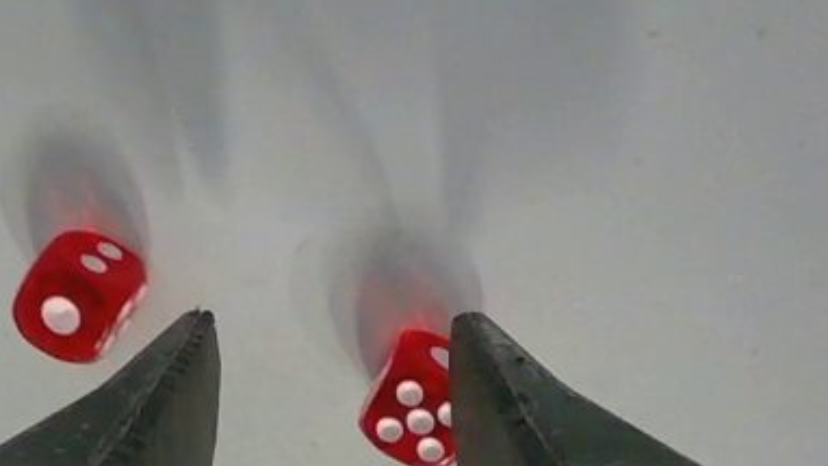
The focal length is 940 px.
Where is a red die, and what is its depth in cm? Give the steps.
Location: (87, 276)
Edge pixels: (41, 350), (113, 242)
Span in the image = sqrt((113 - 41)^2 + (350 - 242)^2) = 130 px
Physical span: about 2.2 cm
Depth = focal length * physical span / span in the image = 940 * 2.2 / 130 = 15.9 cm
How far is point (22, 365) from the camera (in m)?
0.183
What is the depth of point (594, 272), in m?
0.160
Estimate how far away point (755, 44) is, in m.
0.146
